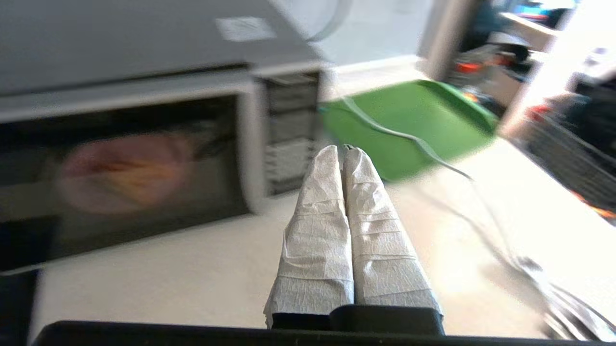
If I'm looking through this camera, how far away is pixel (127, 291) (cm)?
I'd estimate 46.6 cm.
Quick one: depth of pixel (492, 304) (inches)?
Roughly 19.7 in from the viewpoint.
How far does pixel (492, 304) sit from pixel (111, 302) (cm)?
Looks like 59.1 cm.
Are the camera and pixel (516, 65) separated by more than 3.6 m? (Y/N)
N
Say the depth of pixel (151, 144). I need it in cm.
36.2 cm or so.
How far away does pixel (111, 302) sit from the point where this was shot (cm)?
Estimated at 45.4 cm.
